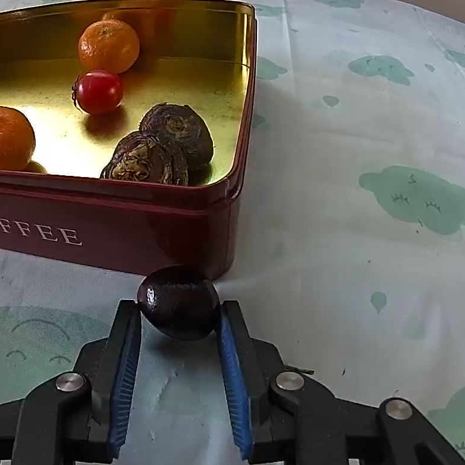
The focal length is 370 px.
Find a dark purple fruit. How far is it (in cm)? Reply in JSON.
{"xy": [177, 299], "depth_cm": 11.4}
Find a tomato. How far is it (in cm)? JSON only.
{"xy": [98, 89], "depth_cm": 19.9}
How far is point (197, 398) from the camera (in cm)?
11.4
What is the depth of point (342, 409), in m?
0.067
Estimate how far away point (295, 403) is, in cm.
6.6
